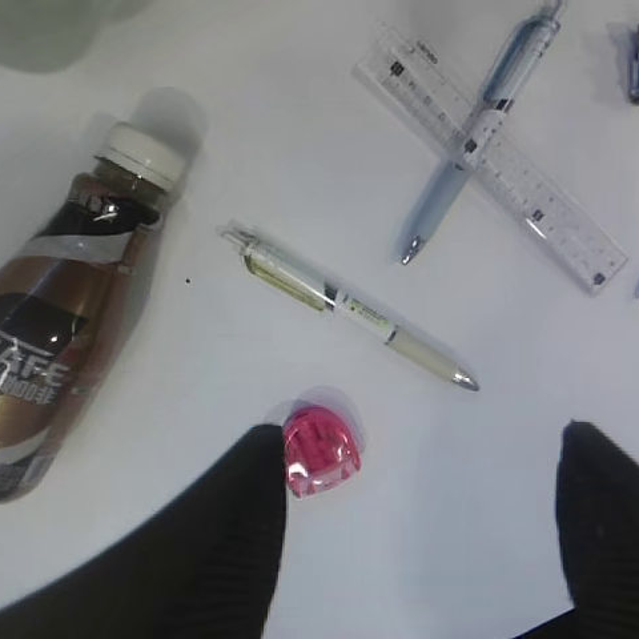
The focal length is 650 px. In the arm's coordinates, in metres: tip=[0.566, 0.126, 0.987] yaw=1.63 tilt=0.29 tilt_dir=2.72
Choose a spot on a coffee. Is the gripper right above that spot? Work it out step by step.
Coffee: pixel (63, 346)
Going straight down, the gripper lands at: (360, 313)
Gap right in the image ~ -0.122 m
Gap up in the image ~ -0.006 m
Image right, in the arm's axes = (cos(yaw), sin(yaw)) = (cos(1.63), sin(1.63)) = (-0.059, 0.998)
Image up, in the arm's axes = (-sin(yaw), cos(yaw)) = (-0.998, -0.059)
Move = gap right * image right + gap up * image up = -0.122 * (-0.059, 0.998) + (-0.006) * (-0.998, -0.059) = (0.013, -0.121) m
Goal = tip + move = (0.566, 0.126) + (0.013, -0.121) = (0.579, 0.005) m
Length of the move = sqrt(0.013**2 + (-0.121)**2) = 0.122 m
Lined up (within 0.02 m)? 0.122 >= 0.02, so no
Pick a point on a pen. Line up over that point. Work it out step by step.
Pen: pixel (349, 306)
Going straight down, the gripper lands at: (360, 313)
Gap right in the image ~ -0.006 m
Gap up in the image ~ 0.003 m
Image right, in the arm's axes = (cos(yaw), sin(yaw)) = (cos(1.63), sin(1.63)) = (-0.059, 0.998)
Image up, in the arm's axes = (-sin(yaw), cos(yaw)) = (-0.998, -0.059)
Move = gap right * image right + gap up * image up = -0.006 * (-0.059, 0.998) + 0.003 * (-0.998, -0.059) = (-0.003, -0.006) m
Goal = tip + move = (0.566, 0.126) + (-0.003, -0.006) = (0.563, 0.120) m
Length of the move = sqrt((-0.003)**2 + (-0.006)**2) = 0.007 m
Lined up to begin with (within 0.02 m)? 0.007 < 0.02, so yes
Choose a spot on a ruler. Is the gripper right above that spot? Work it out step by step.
Ruler: pixel (495, 160)
Going straight down, the gripper lands at: (360, 313)
Gap right in the image ~ 0.067 m
Gap up in the image ~ 0.076 m
Image right, in the arm's axes = (cos(yaw), sin(yaw)) = (cos(1.63), sin(1.63)) = (-0.059, 0.998)
Image up, in the arm's axes = (-sin(yaw), cos(yaw)) = (-0.998, -0.059)
Move = gap right * image right + gap up * image up = 0.067 * (-0.059, 0.998) + 0.076 * (-0.998, -0.059) = (-0.080, 0.062) m
Goal = tip + move = (0.566, 0.126) + (-0.080, 0.062) = (0.486, 0.188) m
Length of the move = sqrt((-0.080)**2 + 0.062**2) = 0.101 m
Lined up (within 0.02 m)? 0.101 >= 0.02, so no
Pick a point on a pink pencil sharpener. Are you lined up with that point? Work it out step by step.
Pink pencil sharpener: pixel (320, 450)
Going straight down, the gripper lands at: (360, 313)
Gap right in the image ~ -0.020 m
Gap up in the image ~ -0.066 m
Image right, in the arm's axes = (cos(yaw), sin(yaw)) = (cos(1.63), sin(1.63)) = (-0.059, 0.998)
Image up, in the arm's axes = (-sin(yaw), cos(yaw)) = (-0.998, -0.059)
Move = gap right * image right + gap up * image up = -0.020 * (-0.059, 0.998) + (-0.066) * (-0.998, -0.059) = (0.067, -0.016) m
Goal = tip + move = (0.566, 0.126) + (0.067, -0.016) = (0.633, 0.110) m
Length of the move = sqrt(0.067**2 + (-0.016)**2) = 0.069 m
Lined up (within 0.02 m)? 0.069 >= 0.02, so no
